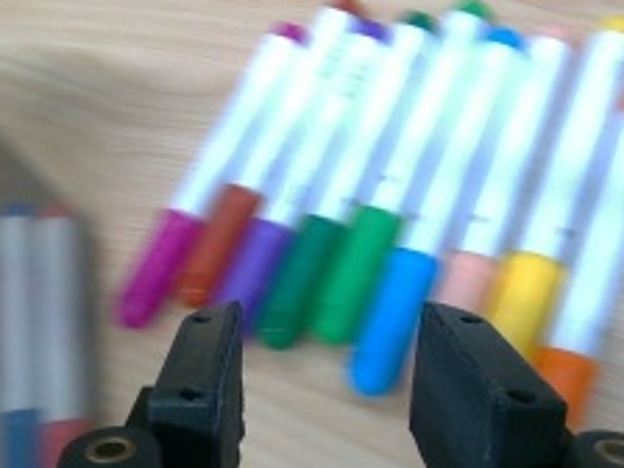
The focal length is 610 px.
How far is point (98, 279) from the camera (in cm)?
24.6
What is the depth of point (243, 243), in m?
0.213
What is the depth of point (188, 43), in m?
0.268
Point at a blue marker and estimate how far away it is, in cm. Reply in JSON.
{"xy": [497, 54], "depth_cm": 20.3}
